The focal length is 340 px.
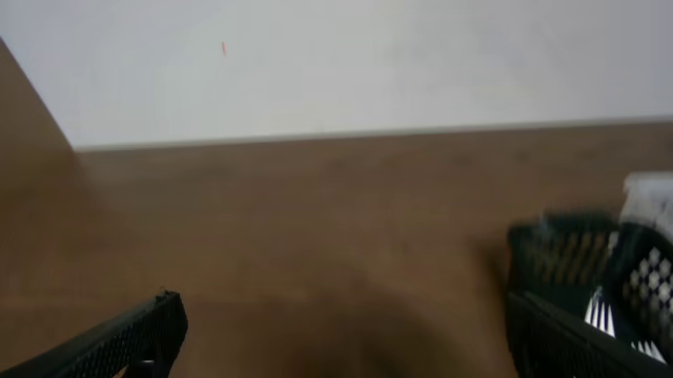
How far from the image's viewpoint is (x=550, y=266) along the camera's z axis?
32.0 centimetres

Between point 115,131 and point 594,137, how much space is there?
2.797 ft

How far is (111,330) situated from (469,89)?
609mm

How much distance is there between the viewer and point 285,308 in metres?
0.351

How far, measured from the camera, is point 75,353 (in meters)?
0.064

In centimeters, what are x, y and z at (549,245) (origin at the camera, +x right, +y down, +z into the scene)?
(19.1, 5.0, 30.7)

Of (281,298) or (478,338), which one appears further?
(281,298)

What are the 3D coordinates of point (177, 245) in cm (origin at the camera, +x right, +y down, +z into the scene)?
(-20.7, 7.1, 43.5)

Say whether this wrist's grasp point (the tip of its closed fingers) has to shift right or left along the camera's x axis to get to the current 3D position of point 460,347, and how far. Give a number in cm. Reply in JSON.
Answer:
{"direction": "right", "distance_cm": 11.0}

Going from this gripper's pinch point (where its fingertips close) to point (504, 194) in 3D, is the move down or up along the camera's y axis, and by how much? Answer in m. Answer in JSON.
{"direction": "up", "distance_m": 0.026}

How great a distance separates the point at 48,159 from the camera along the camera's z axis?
620mm

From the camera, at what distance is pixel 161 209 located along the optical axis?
1.626 ft

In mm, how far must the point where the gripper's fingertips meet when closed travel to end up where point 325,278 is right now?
289

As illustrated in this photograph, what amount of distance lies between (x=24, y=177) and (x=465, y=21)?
2.540 feet

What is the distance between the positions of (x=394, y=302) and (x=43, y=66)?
67.2cm

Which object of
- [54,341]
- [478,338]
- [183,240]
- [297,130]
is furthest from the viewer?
[297,130]

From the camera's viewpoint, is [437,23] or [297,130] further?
[297,130]

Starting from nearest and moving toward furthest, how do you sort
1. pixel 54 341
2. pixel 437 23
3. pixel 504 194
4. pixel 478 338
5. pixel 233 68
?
1. pixel 478 338
2. pixel 54 341
3. pixel 504 194
4. pixel 437 23
5. pixel 233 68

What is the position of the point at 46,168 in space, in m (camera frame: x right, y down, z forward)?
(-0.530, -0.038, 0.613)

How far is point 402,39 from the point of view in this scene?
531 mm

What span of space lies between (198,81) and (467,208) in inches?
18.71

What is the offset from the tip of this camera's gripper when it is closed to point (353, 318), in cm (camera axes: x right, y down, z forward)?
(1.6, 9.4, 24.1)

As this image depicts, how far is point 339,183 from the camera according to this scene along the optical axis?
20.34 inches

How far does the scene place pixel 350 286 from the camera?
14.45 inches

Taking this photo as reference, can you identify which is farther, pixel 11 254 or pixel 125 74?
pixel 125 74

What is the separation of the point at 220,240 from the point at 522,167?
0.448 m

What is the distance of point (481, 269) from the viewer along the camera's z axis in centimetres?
37.3
